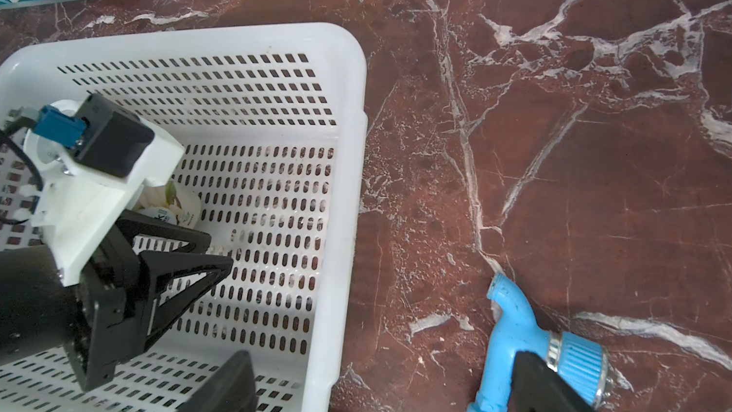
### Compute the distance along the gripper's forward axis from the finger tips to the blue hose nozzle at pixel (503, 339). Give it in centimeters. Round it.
9cm

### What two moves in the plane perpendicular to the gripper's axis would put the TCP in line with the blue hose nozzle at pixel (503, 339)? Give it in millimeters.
83mm right; 103mm down

